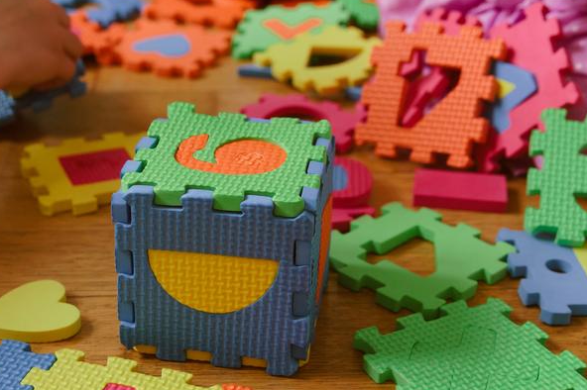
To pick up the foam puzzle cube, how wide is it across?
5 in
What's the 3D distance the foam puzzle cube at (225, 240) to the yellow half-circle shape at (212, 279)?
1 in
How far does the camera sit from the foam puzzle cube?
33 in
